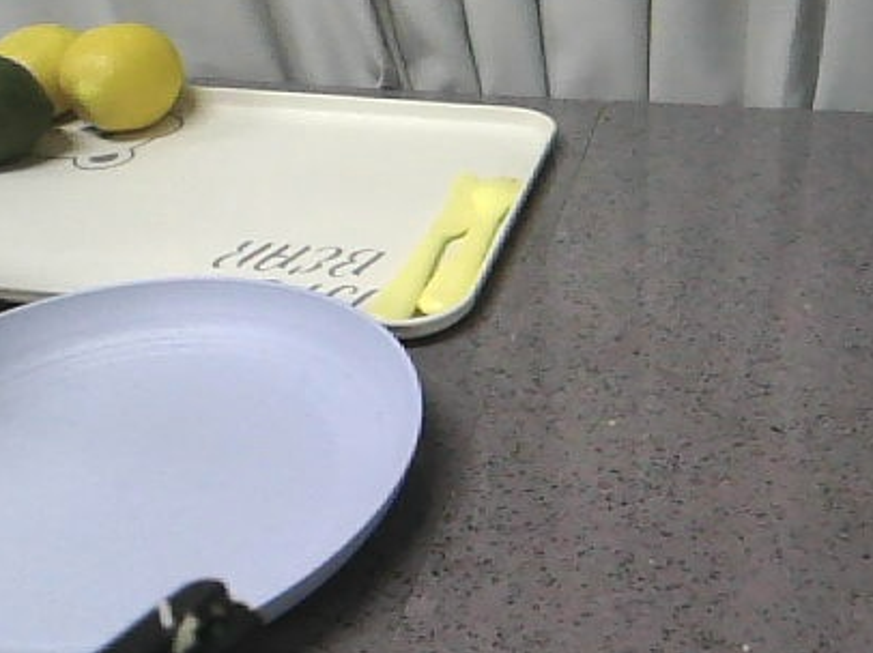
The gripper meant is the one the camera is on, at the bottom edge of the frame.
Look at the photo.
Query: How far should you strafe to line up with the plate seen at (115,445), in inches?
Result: Left: 7.4 in
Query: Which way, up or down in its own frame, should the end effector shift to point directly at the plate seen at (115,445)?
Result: Down
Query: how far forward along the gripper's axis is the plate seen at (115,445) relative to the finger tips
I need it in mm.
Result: 284 mm
